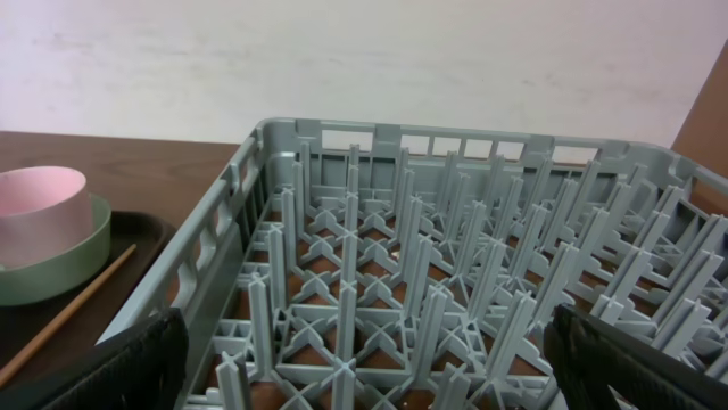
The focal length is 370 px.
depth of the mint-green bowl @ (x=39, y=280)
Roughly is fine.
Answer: 28 cm
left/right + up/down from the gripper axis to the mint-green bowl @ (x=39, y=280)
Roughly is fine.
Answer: 25 cm to the left / 10 cm down
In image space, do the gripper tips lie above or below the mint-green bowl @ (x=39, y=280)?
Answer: Below
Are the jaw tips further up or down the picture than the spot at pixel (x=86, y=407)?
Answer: Up
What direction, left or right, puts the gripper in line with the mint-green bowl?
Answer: Left
